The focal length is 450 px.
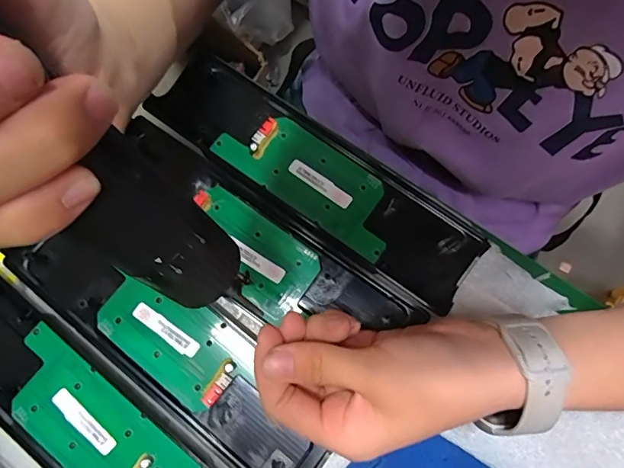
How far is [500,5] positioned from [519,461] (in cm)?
26.8

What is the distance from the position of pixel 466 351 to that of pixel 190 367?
17.0 cm

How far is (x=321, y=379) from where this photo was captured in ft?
0.695

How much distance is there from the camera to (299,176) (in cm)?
31.0

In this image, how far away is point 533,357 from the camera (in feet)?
0.689

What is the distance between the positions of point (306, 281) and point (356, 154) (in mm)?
103

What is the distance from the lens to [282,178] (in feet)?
1.017

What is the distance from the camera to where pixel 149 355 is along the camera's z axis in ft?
0.942

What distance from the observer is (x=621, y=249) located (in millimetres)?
1076

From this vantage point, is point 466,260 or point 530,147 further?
point 466,260

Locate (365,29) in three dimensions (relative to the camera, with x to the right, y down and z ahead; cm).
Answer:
(3.2, -12.5, 27.4)

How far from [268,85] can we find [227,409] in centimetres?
101.3

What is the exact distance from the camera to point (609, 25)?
20.5 centimetres

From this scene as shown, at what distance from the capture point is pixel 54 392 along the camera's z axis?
0.281m

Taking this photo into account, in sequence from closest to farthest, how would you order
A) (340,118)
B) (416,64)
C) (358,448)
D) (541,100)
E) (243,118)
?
(358,448)
(541,100)
(416,64)
(243,118)
(340,118)

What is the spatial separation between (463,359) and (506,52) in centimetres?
16.4

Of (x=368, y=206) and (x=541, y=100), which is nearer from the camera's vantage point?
(x=541, y=100)

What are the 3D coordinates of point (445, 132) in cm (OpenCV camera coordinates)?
(9.1, -7.0, 30.6)

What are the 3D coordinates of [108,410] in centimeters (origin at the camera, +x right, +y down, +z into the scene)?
(-12.7, 11.0, 28.0)

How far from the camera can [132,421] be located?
27.9cm

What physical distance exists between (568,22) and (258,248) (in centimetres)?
21.0

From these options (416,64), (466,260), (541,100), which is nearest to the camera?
(541,100)
